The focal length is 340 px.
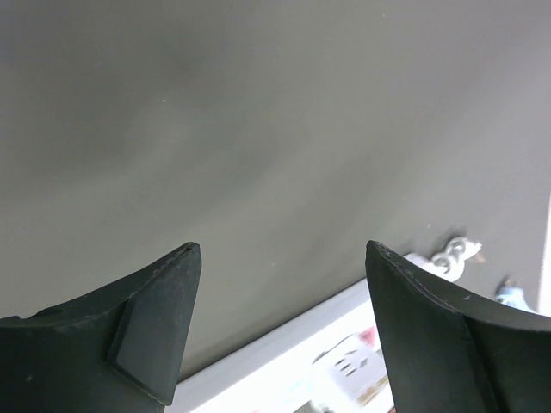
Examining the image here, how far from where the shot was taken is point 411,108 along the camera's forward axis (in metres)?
0.285

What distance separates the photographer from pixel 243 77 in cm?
19.2

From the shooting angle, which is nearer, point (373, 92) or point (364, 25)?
point (364, 25)

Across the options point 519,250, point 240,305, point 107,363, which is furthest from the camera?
point 519,250

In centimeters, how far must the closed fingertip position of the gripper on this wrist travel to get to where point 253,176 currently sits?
8.2

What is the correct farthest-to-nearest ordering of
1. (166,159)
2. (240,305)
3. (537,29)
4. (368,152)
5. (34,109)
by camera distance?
(537,29) → (368,152) → (240,305) → (166,159) → (34,109)

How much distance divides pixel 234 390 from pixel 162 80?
21.0 centimetres

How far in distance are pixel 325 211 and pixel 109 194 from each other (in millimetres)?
158

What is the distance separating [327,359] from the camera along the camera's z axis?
28.7cm

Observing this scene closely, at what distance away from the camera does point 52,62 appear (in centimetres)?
14.1

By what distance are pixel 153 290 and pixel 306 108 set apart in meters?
0.165

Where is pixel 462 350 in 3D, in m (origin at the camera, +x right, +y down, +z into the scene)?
(0.036, 0.029, 0.066)

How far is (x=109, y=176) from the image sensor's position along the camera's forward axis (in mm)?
170

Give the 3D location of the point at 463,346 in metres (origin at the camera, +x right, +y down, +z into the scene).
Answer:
(0.036, 0.028, 0.066)

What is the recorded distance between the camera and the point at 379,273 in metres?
0.125

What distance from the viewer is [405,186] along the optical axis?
321 mm

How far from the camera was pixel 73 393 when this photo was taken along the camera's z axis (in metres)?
0.065

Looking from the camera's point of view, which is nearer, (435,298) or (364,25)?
(435,298)

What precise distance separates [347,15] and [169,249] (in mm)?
187

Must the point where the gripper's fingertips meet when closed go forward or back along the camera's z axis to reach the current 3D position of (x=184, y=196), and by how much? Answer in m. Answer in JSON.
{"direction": "forward", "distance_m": 0.047}

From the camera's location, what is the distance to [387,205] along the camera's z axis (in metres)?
0.314

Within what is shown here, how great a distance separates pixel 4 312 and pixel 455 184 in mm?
400

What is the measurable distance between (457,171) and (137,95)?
1.098ft

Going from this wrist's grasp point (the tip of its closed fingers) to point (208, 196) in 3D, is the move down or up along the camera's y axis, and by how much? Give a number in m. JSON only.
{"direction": "up", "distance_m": 0.026}

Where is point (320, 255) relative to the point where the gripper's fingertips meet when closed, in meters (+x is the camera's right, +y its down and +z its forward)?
(0.034, 0.022, 0.136)

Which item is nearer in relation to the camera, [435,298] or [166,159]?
[435,298]

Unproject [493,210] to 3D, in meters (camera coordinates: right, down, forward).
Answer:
(0.297, 0.005, 0.462)
